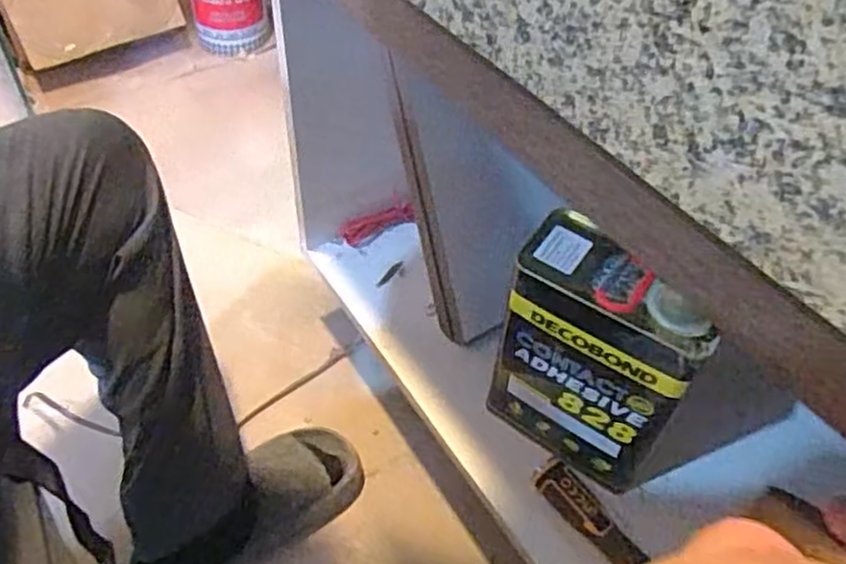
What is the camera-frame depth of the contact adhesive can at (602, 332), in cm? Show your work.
Edge pixels: (516, 261), (695, 379)
Actual span across the view ≈ 20.2 cm
Span in the image = √((695 - 516)² + (379 - 261)²) = 214 px
Focal length ≈ 710 px
Distance from the camera = focal length · actual span / span in the image = 710 · 20.2 / 214 = 67.0 cm
